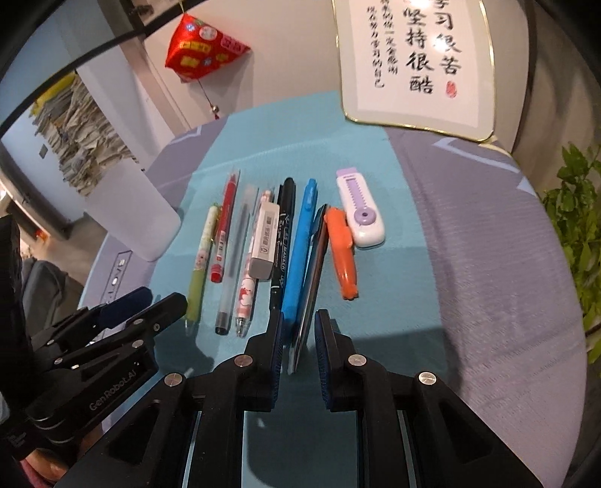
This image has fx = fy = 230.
ok so the spot at pixel x=345, y=215 and the spot at pixel x=299, y=413, which one is further away from the camera in this shot
Options: the spot at pixel x=299, y=413 | the spot at pixel x=345, y=215
the spot at pixel x=345, y=215
Give the 3D distance separating the spot at pixel x=345, y=215 and the spot at pixel x=299, y=413.
Options: 5.4 inches | 15.7 inches | 9.2 inches | 3.2 inches
5.4 inches
For this image, is the camera closer to the spot at pixel x=125, y=116 or not, when compared with the spot at pixel x=436, y=171?
Options: No | Yes
No
